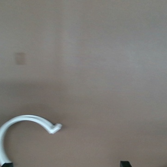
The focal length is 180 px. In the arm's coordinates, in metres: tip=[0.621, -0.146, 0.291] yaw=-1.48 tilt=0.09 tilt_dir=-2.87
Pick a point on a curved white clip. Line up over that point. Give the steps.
Curved white clip: at (16, 120)
Spot straight below the gripper: (73, 101)
Offset right in the picture ≈ -0.145 m
Offset up in the picture ≈ -0.043 m
Picture right, in the arm's axes = (cos(yaw), sin(yaw)) = (cos(-1.48), sin(-1.48)) = (0.091, -0.996)
Picture up, in the arm's axes = (-sin(yaw), cos(yaw)) = (0.996, 0.091)
Move = offset right * picture right + offset up * picture up = -0.145 * (0.091, -0.996) + (-0.043) * (0.996, 0.091) = (-0.056, 0.141) m
Target = tip + move = (0.621, -0.146) + (-0.056, 0.141) = (0.565, -0.005) m
Length of the move = sqrt((-0.056)^2 + 0.141^2) = 0.152 m
Lined up to begin with (within 0.02 m)? 0.152 >= 0.02, so no
